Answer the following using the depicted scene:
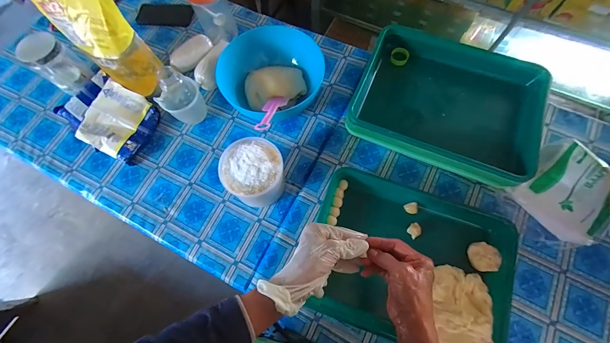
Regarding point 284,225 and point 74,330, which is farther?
point 74,330

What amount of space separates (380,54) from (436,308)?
0.528 m

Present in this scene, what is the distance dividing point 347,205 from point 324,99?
294 millimetres

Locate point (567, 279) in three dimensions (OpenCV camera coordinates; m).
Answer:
(0.494, 0.203, 0.499)

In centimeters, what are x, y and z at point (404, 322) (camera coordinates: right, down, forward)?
(12.3, 18.7, 32.8)

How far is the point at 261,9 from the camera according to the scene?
4.595 ft

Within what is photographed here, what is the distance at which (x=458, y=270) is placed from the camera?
0.486 metres

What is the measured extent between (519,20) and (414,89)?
2.015 ft

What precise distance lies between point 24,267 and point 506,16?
2.191m

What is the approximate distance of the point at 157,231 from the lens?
0.590 m

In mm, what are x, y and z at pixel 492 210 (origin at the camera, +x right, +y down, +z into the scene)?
(384, 79, 543)

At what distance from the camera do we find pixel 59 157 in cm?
65.2

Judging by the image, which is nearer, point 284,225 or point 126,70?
point 284,225

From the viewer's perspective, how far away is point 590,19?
792 millimetres

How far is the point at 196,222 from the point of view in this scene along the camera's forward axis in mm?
593

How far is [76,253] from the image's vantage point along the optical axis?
1.216 meters

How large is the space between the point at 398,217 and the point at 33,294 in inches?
61.70

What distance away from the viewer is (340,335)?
482 millimetres

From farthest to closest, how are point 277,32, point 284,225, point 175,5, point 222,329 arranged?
1. point 175,5
2. point 277,32
3. point 284,225
4. point 222,329

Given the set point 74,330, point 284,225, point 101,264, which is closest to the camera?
point 284,225

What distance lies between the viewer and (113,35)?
0.543 meters

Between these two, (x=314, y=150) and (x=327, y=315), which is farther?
(x=314, y=150)

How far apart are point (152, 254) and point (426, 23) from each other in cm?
170.4
